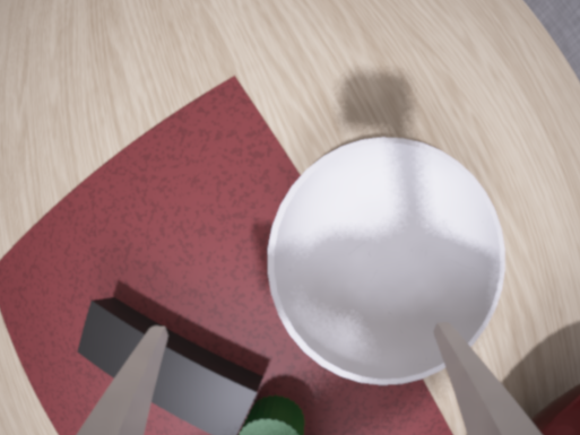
| the cap at (273, 434) distance from viewpoint (cm) | 13.6 |
| the block at (182, 373)–the cap at (273, 434) distance (cm) | 5.6 |
| the block at (182, 373) distance from viewpoint (cm) | 14.9 |
| viewer distance to the spot at (54, 191) (cm) | 19.7 |
| est. distance the bowl at (384, 259) to the spot at (54, 191) (cm) | 23.3 |
